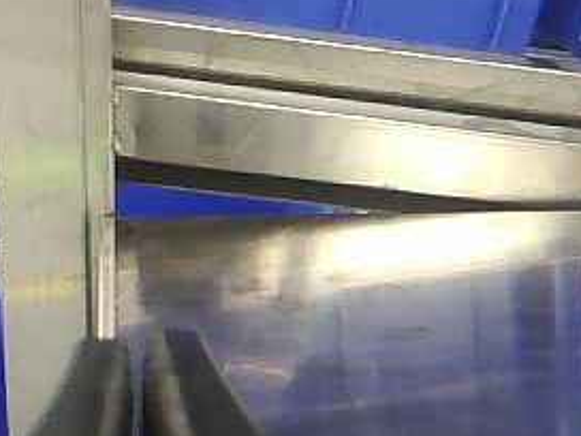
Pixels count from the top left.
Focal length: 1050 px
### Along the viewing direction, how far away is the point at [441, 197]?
about 23.9 inches

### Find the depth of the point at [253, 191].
about 23.3 inches

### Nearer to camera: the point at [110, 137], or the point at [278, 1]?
the point at [110, 137]

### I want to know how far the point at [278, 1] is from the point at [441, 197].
about 6.6 inches

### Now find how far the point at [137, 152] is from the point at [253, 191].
about 2.8 inches

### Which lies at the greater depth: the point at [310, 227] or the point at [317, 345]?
the point at [310, 227]

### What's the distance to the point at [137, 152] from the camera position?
about 22.1 inches

